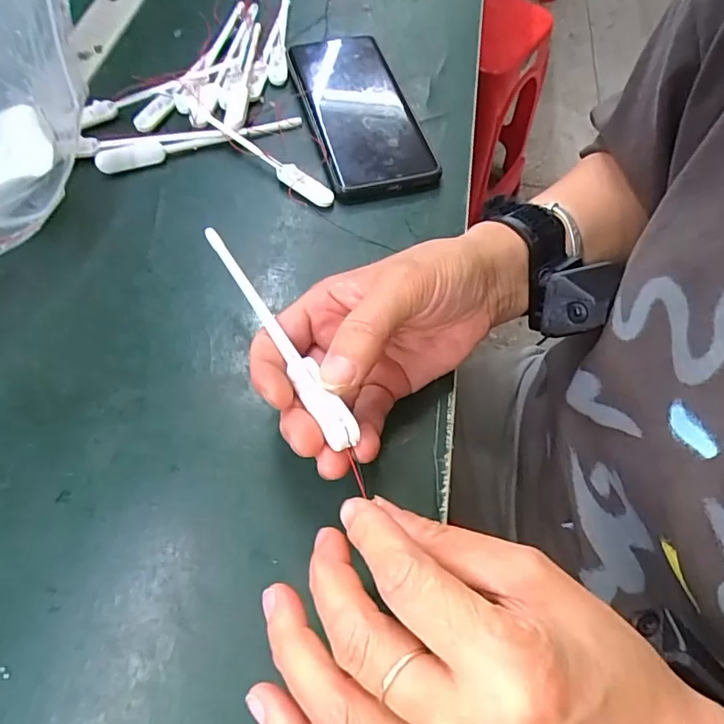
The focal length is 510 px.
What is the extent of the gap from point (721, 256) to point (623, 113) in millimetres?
135

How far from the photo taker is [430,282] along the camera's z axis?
0.230 metres

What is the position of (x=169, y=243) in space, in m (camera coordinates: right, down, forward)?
(-0.122, -0.075, 0.325)

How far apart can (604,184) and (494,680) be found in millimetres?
298

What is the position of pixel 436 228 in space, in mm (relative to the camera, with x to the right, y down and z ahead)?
(49, -89, 341)

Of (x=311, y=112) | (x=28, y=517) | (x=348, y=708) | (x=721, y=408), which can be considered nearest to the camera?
(x=348, y=708)

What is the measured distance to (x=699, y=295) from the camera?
21.8 cm

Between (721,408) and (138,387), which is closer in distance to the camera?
(721,408)

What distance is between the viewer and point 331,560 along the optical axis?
7.22 inches

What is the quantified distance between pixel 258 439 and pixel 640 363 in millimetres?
194

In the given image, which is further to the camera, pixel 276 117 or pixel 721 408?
pixel 276 117

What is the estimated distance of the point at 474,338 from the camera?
272 millimetres

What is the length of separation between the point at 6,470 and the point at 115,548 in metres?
0.071

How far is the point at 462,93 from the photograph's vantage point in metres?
0.407

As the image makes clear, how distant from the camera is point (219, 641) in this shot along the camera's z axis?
22.3cm

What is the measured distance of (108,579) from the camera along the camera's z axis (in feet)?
0.760

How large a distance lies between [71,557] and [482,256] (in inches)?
9.51

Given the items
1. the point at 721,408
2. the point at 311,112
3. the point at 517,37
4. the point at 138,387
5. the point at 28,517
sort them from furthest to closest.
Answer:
the point at 517,37 → the point at 311,112 → the point at 138,387 → the point at 28,517 → the point at 721,408

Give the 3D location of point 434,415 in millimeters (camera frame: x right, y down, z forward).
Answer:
(39, 29, 276)

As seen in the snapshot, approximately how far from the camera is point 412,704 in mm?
146

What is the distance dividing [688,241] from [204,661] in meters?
0.276

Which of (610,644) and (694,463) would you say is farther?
(694,463)

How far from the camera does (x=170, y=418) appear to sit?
27.0 cm
